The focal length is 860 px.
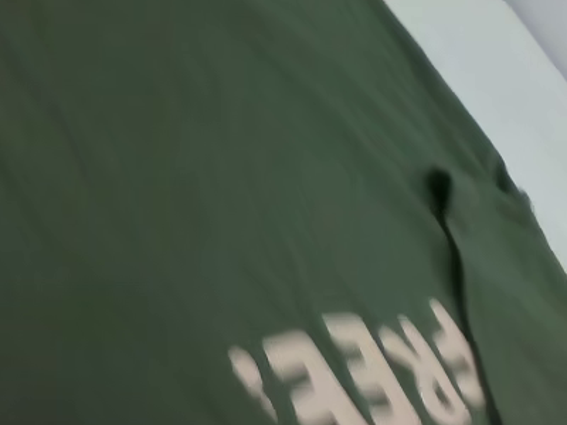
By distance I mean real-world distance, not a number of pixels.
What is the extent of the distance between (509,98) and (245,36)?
0.35 m

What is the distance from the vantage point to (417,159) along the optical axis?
20.17 inches

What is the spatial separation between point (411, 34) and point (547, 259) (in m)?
0.21

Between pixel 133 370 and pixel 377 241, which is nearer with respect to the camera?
pixel 133 370

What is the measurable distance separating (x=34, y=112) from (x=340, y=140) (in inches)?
7.72

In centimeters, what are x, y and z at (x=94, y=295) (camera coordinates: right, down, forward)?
(-6.2, 2.7, 28.1)

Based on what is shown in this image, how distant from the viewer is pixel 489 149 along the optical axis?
1.985 ft

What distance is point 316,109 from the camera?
469mm

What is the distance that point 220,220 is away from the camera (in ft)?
1.15

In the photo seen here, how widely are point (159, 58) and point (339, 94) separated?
0.13 metres

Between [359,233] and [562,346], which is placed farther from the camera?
[562,346]

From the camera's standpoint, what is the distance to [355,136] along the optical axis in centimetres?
48.0

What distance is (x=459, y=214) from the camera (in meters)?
0.51

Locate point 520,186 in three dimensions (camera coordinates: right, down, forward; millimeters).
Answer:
(169, -18, 632)

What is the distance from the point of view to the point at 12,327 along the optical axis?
253mm

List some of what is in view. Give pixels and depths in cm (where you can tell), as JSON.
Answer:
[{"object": "lettering", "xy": [366, 384]}, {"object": "shirt", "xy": [98, 213], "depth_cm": 30.4}]

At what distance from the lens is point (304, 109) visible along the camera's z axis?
0.46 m

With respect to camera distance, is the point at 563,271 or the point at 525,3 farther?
the point at 525,3
